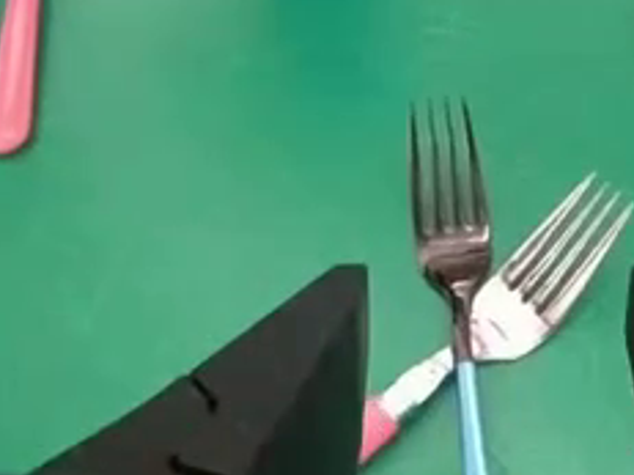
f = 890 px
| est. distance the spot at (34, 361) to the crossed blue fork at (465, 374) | 5.7 inches |
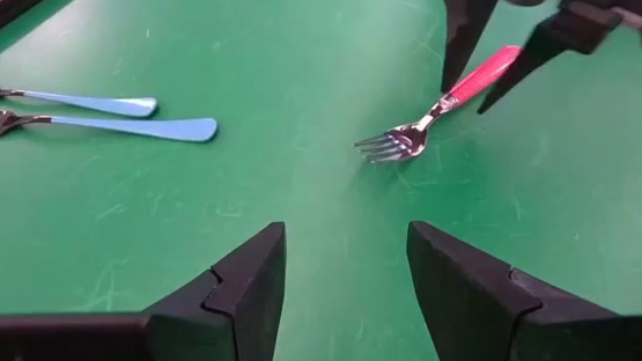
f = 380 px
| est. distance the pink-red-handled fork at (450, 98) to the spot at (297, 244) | 5.9 inches |
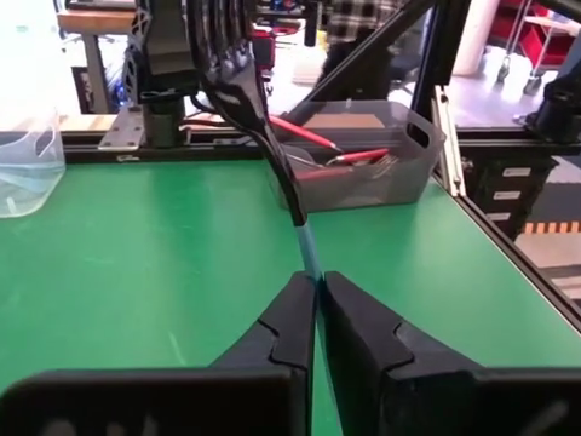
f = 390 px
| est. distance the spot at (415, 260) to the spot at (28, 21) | 174.7 inches |
